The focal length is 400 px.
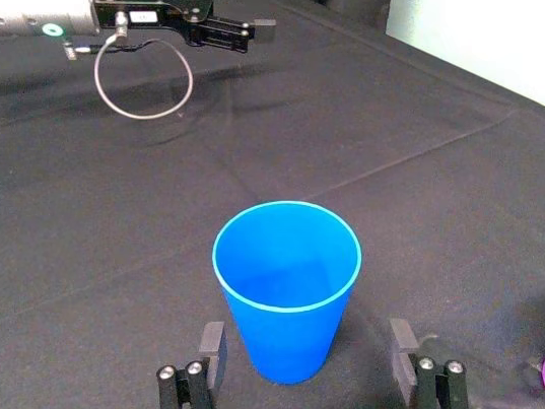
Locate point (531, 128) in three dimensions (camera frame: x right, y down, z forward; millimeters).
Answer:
(262, -77, 396)

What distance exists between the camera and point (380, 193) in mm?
328

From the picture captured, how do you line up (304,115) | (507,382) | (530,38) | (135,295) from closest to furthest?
1. (507,382)
2. (135,295)
3. (304,115)
4. (530,38)

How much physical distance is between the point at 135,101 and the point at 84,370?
0.32 m

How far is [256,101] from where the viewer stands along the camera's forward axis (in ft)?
1.49

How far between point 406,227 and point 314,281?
111 millimetres

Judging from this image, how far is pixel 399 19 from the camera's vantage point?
943mm

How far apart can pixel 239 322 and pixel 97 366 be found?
0.329 feet

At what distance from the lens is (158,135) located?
1.327ft

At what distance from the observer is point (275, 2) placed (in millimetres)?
752

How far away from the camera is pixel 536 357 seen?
217mm

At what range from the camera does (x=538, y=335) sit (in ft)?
0.74

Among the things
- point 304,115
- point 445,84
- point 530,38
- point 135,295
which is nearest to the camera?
point 135,295

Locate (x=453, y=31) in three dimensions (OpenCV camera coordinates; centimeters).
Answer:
(37.5, -35.9, 81.7)

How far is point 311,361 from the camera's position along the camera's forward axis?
19.5 centimetres

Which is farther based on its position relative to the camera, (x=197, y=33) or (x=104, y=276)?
(x=197, y=33)

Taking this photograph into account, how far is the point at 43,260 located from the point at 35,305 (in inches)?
1.57

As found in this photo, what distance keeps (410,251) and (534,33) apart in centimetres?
61.7

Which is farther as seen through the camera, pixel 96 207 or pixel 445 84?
pixel 445 84

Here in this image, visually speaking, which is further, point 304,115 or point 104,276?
point 304,115

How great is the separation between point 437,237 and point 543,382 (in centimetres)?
11.0

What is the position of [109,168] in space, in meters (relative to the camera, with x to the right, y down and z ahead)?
(-0.147, -0.032, 0.362)

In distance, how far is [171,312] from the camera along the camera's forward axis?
24.7cm
